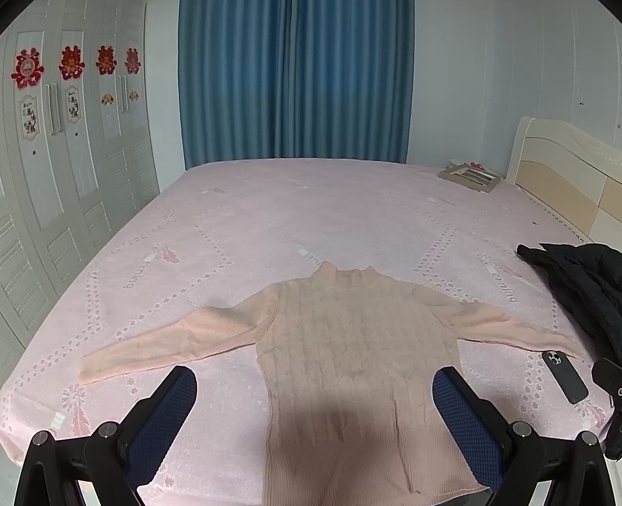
pink sweater position in the image: (348, 382)
3D dist the surface at (79, 270) to the surface at (417, 500) (cm): 191.3
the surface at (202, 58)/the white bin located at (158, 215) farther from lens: not in frame
